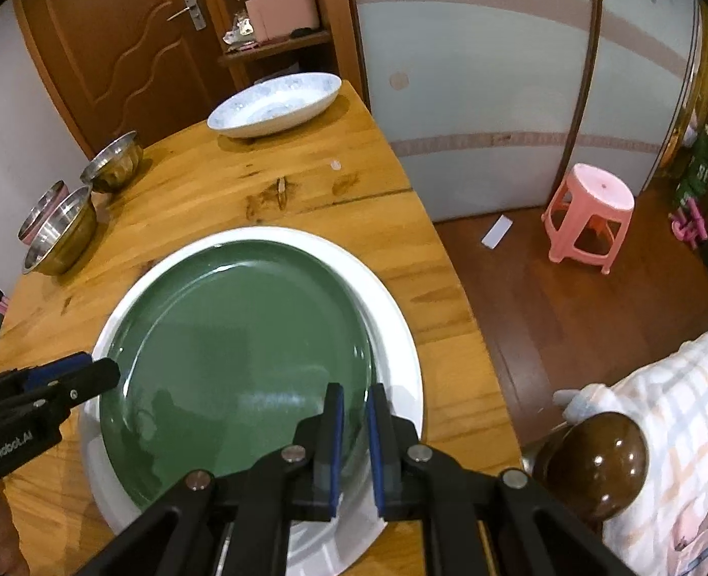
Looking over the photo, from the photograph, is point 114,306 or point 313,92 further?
point 313,92

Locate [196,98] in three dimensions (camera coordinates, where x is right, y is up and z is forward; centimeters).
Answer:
(-69.1, 85.4, 106.2)

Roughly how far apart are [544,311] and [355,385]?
0.959m

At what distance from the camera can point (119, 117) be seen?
3.212 feet

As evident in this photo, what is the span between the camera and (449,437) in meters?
0.133

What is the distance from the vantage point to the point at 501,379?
0.780m

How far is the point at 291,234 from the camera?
0.640ft

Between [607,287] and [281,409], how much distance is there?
1.227 metres

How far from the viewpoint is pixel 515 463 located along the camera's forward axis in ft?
0.392

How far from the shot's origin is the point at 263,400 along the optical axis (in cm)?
14.3

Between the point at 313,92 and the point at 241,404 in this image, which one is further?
the point at 313,92

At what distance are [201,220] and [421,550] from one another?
0.291 meters

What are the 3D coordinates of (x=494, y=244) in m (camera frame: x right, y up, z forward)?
(0.507, 0.164, 1.042)

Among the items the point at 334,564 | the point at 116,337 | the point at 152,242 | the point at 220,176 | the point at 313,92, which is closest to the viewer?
the point at 334,564

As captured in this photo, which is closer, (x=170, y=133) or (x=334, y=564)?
(x=334, y=564)

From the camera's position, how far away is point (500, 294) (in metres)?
0.929

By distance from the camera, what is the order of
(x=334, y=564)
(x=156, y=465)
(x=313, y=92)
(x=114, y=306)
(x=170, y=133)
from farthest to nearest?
(x=170, y=133) → (x=313, y=92) → (x=114, y=306) → (x=156, y=465) → (x=334, y=564)

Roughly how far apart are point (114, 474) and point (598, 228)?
148.9 centimetres

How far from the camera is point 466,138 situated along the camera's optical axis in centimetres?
83.6

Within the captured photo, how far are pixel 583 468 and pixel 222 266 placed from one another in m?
0.338

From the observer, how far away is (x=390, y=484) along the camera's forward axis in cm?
6.7

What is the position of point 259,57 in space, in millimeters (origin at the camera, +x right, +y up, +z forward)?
(-228, 570, 584)

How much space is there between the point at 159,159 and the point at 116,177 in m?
0.074
